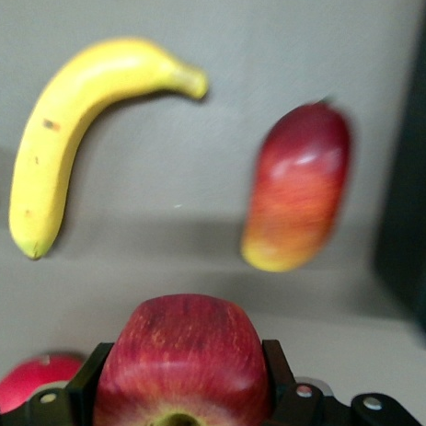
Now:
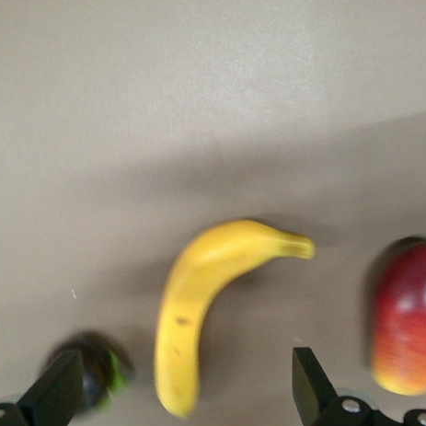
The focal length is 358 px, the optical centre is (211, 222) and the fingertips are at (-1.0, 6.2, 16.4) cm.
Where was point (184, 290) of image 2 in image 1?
[61, 94]
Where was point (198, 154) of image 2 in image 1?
out of view
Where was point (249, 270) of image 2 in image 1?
[136, 93]
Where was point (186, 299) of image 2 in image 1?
[60, 103]
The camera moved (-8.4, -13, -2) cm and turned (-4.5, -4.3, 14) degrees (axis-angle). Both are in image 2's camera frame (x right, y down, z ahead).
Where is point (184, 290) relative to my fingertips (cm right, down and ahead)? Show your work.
Match in image 1: (61, 94)
Lens distortion: small
With the camera's turn undone = (61, 94) rotated by (4.5, 4.3, -14) degrees = (58, 103)
Parallax in y = 103 − 290 = -187 px
Pixels from centre = 103 − 222 = -119 px
Depth = (focal length × move down − pixels from centre × move ahead) / parallax = (358 × (-13) − (-119) × (-2)) / (-187) = (-4654 − 238) / (-187) = -4892 / (-187) = 26.2 cm
Right of the camera = (x − centre x) × depth / focal length = (184 − 211) × 26.2 / 358 = -2.0 cm
Down from the camera = (y − centre y) × depth / focal length = (290 − 222) × 26.2 / 358 = 5.0 cm
Offset = (right, down, depth) − fingertips = (-2.0, 5.0, 26.2) − (-1.0, 6.2, 16.4) = (-1.0, -1.2, 9.8) cm
Would the fingertips close on that exact spot? no
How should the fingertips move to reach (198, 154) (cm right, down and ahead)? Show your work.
Match in image 1: out of view, so can't triangulate
Depth by eye ≈ 26.5 cm
Right of the camera = (x − centre x) × depth / focal length = (198 − 211) × 26.5 / 358 = -1.0 cm
Down from the camera = (y − centre y) × depth / focal length = (154 − 222) × 26.5 / 358 = -5.0 cm
Offset = (right, down, depth) − fingertips = (-1.0, -5.0, 26.5) − (-1.0, 6.2, 16.4) = (0.0, -11.2, 10.1) cm
Would the fingertips close on that exact spot? no
